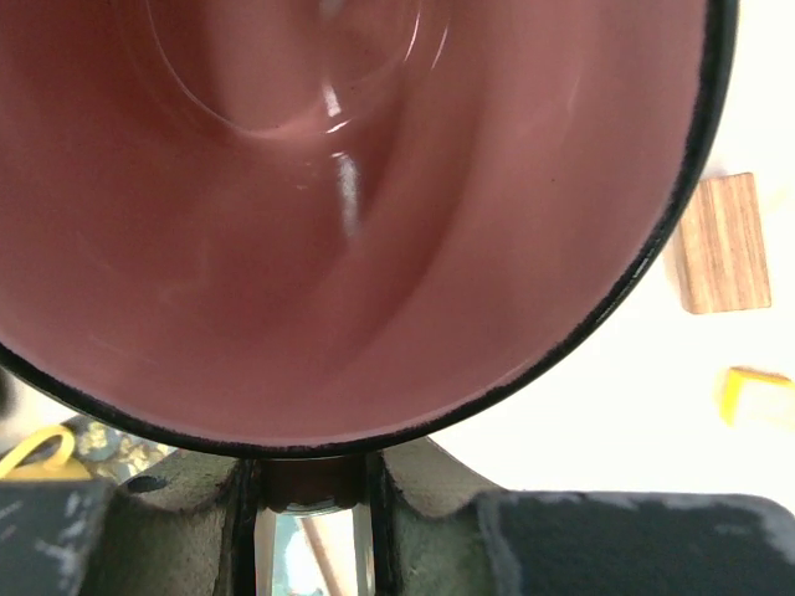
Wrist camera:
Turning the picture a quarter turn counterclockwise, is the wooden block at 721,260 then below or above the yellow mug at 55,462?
above
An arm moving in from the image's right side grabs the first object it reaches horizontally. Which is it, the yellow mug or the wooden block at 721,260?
the wooden block
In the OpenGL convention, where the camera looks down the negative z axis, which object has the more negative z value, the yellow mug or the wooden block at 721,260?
the yellow mug
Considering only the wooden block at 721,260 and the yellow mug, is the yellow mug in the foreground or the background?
the background
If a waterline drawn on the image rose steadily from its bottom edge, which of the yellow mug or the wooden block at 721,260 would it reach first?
the yellow mug
